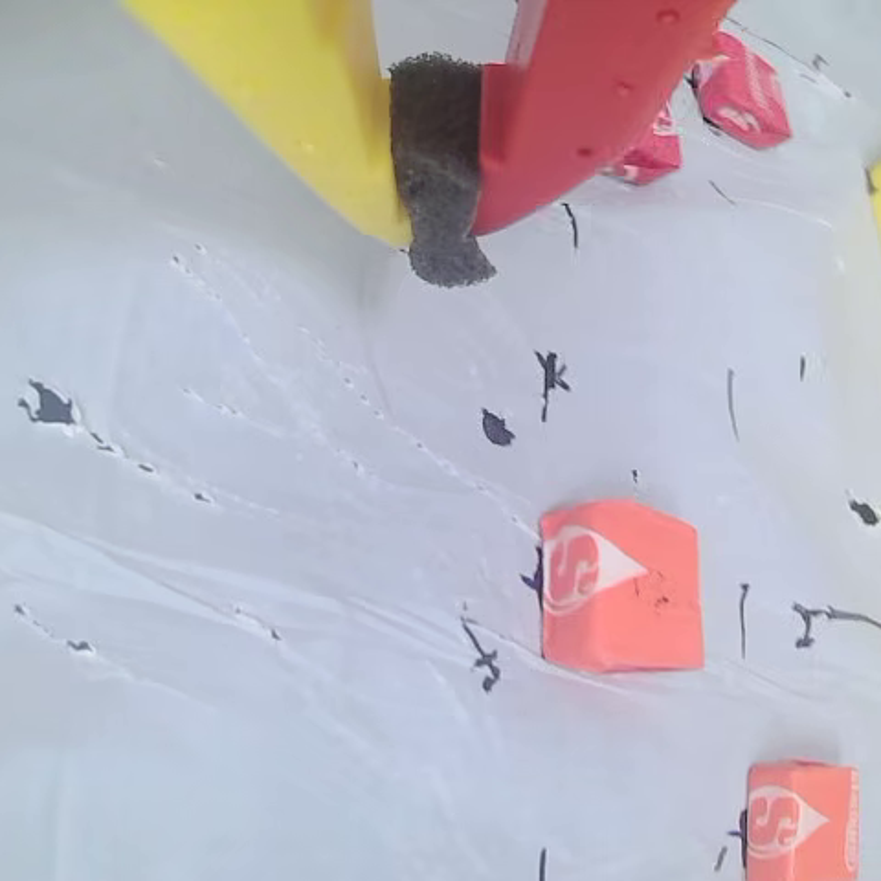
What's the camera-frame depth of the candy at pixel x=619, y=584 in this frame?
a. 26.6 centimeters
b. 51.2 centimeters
a
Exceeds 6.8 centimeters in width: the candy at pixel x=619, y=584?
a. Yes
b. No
a
